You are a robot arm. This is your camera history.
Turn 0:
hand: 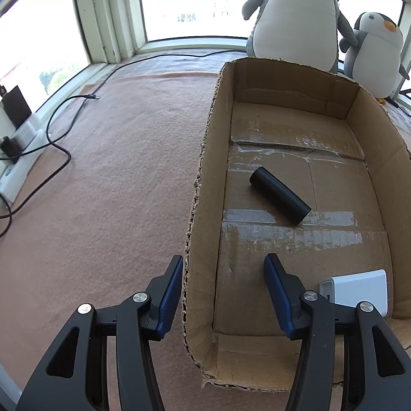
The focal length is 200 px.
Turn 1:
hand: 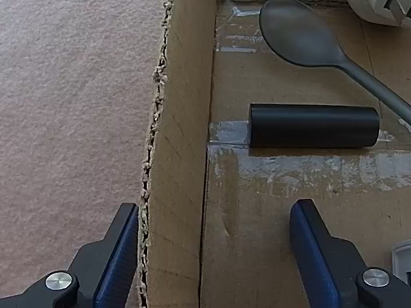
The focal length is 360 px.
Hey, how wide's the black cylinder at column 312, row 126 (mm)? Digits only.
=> 17
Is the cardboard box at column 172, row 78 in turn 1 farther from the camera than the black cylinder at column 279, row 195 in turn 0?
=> nope
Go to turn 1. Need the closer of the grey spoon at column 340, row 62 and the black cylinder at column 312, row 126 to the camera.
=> black cylinder
